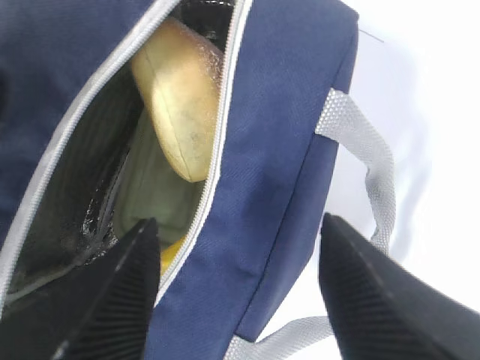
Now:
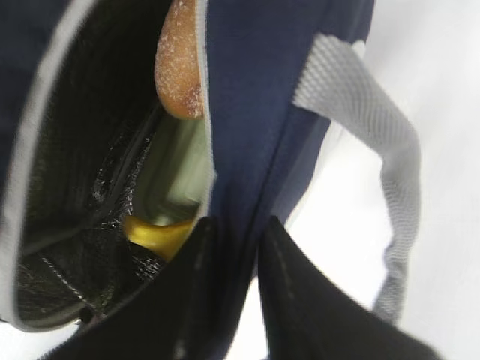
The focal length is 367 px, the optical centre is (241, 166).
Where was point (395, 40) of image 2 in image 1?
out of view
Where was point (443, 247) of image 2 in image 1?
out of view
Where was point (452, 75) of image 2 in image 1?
out of view
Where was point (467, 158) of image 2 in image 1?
out of view
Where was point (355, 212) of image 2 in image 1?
out of view
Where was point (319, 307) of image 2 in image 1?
on the gripper
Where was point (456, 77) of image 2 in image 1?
out of view
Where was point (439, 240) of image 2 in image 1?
out of view
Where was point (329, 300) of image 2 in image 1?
on the gripper
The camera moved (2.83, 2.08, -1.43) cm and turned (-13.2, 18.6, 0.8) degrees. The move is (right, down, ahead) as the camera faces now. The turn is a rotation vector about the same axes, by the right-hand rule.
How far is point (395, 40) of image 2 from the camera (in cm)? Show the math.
Same point in image 1: out of view, so can't triangulate
Estimated depth ≈ 30.9 cm
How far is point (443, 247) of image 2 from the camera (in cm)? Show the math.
Same point in image 1: out of view, so can't triangulate
Estimated depth ≈ 30.6 cm
